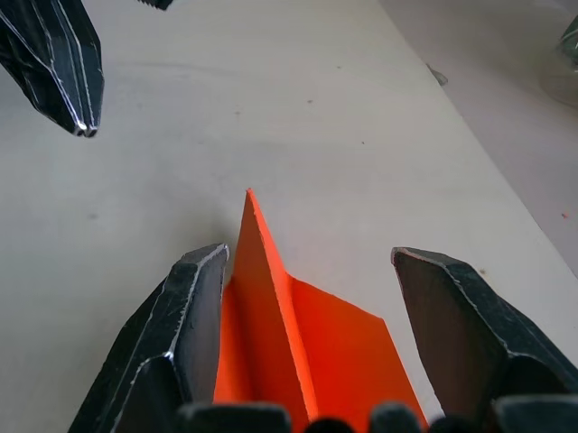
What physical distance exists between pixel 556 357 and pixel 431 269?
0.092 ft

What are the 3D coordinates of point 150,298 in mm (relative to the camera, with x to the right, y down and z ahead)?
(-28, 17, 70)

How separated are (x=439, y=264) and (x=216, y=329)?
0.05 meters

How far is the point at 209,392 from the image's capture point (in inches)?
2.95

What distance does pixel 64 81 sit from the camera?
0.11 meters

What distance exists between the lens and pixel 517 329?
0.205ft

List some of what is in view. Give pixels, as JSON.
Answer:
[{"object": "wedge", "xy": [289, 353]}]

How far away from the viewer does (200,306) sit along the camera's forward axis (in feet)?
0.24

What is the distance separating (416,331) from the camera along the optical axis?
3.65 inches

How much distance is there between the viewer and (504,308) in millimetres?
67

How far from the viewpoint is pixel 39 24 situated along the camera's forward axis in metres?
0.10

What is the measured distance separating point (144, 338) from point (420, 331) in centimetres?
6.5

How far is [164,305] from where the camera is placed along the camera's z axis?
2.67 inches

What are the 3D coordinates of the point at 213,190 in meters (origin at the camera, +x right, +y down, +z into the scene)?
(-0.045, -0.014, 0.208)
